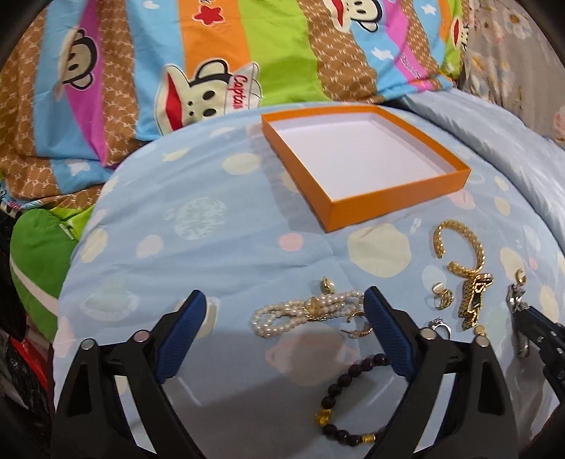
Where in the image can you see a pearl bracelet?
(300,313)

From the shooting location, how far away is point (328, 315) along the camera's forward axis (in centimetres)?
12.6

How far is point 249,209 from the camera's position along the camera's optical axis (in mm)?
193

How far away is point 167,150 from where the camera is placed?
0.942 ft

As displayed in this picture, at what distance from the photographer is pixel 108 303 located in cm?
13.1

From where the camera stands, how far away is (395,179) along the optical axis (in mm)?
216

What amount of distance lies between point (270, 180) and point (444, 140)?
34.6 centimetres

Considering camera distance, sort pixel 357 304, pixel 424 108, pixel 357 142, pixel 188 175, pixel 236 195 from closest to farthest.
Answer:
pixel 357 304 → pixel 236 195 → pixel 188 175 → pixel 357 142 → pixel 424 108

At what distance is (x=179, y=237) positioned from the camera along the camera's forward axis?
175 mm

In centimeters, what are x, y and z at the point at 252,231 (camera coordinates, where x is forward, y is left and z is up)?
(17.6, 2.4, -0.1)

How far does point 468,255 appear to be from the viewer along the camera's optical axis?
0.142 m

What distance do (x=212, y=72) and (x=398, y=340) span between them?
0.466m

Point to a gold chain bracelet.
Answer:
[459, 244]

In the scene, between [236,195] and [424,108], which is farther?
[424,108]

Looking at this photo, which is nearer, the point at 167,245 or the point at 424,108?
the point at 167,245

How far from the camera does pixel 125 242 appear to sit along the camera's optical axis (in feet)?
0.572

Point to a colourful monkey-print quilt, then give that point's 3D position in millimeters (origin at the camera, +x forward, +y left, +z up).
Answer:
[212, 71], at (322, 135, 305)

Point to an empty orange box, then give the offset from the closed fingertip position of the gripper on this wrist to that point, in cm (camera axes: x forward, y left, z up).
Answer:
[388,201], offset (3.5, -8.9, 5.8)

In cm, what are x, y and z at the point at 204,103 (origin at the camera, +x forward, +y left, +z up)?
(34.3, 14.6, 23.8)

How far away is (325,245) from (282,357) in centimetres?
8.6

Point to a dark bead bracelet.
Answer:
(339,406)

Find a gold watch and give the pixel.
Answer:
[471, 300]

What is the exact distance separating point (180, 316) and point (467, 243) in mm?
232
